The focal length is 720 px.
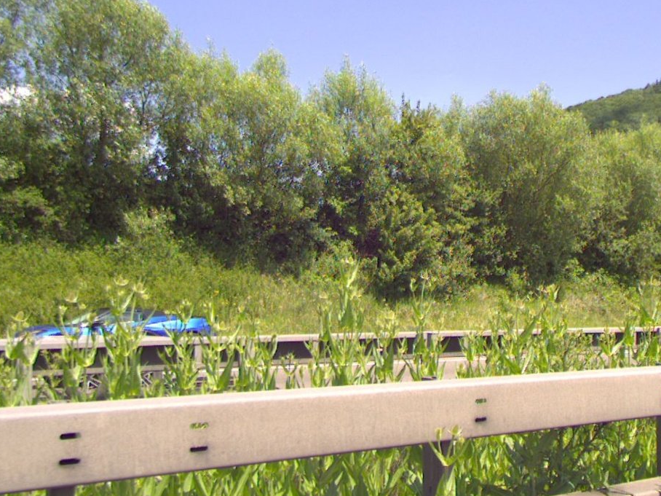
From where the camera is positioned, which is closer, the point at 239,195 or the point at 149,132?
the point at 239,195

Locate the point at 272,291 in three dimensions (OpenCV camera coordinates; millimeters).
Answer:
(-2180, 1588, 27078)

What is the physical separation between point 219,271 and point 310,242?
5.21m

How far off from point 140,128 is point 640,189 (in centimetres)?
2703

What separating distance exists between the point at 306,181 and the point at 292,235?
4059mm

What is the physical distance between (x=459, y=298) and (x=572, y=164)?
834cm

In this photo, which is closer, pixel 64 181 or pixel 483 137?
pixel 64 181

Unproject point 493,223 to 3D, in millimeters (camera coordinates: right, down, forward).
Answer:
(7535, -1067, 33095)

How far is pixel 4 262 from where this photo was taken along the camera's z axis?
72.1 ft

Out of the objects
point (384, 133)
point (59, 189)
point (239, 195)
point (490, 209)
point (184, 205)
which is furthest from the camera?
point (490, 209)

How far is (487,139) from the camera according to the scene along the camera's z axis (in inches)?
1296

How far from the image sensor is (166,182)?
2772cm

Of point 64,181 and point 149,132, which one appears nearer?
point 64,181

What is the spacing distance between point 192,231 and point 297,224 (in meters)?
4.59

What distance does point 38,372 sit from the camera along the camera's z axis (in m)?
3.42

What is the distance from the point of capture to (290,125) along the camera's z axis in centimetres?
2862

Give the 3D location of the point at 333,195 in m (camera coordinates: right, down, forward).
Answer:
(0.13, -2.10, 30.38)

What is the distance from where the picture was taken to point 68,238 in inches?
953

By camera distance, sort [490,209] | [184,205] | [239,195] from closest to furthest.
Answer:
[239,195]
[184,205]
[490,209]

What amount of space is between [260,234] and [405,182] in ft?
21.7

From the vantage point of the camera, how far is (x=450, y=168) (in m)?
30.4

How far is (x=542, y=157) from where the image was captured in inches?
1303

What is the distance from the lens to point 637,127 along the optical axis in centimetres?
4067
